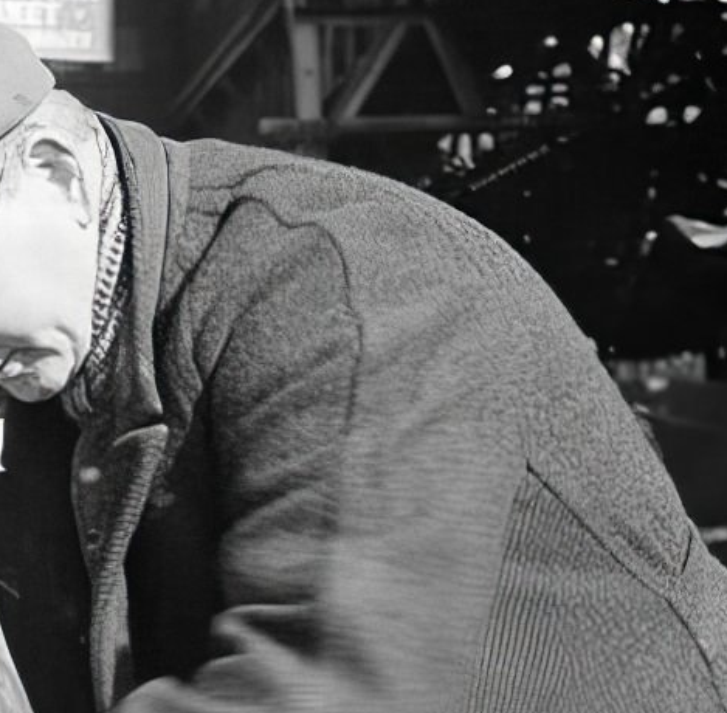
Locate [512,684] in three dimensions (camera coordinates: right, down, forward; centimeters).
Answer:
(12, 27, 171)

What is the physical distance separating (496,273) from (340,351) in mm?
203

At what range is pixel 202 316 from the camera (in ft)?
5.71

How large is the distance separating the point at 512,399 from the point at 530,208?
12.5 meters

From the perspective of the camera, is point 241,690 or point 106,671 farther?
point 106,671

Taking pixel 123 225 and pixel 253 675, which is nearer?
pixel 253 675

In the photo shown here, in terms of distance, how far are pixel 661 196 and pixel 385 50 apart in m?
1.88

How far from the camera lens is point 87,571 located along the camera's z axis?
2.01 metres

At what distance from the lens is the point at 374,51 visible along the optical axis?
12906 mm

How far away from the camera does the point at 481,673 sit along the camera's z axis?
170 cm

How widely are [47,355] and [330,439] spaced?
310mm

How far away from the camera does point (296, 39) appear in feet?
45.0

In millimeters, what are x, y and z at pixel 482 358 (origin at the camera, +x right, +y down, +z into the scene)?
(93, 2, 1663)

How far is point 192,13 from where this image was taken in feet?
76.7

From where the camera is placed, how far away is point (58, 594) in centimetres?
207

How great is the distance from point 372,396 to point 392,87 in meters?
12.5

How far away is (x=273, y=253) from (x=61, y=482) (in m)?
0.46

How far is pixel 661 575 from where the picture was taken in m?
1.77

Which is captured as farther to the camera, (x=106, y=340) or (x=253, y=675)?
(x=106, y=340)

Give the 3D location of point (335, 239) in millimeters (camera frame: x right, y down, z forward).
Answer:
(-23, -94, 1696)

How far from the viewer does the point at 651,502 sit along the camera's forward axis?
179 centimetres
